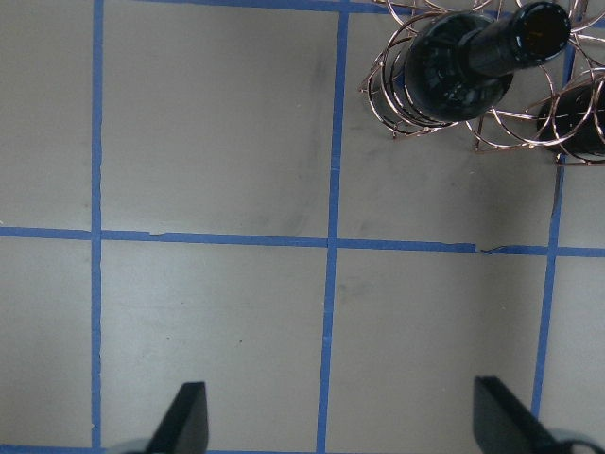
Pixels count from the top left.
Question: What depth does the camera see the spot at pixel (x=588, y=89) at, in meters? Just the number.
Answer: 0.367

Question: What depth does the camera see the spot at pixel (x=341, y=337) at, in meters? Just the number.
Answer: 0.470

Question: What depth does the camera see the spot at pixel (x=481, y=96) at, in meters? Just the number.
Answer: 0.281

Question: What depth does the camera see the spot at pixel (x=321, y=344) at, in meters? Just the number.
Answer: 0.470

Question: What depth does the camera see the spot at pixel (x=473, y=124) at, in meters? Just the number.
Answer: 0.451

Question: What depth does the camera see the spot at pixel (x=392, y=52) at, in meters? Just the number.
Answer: 0.439

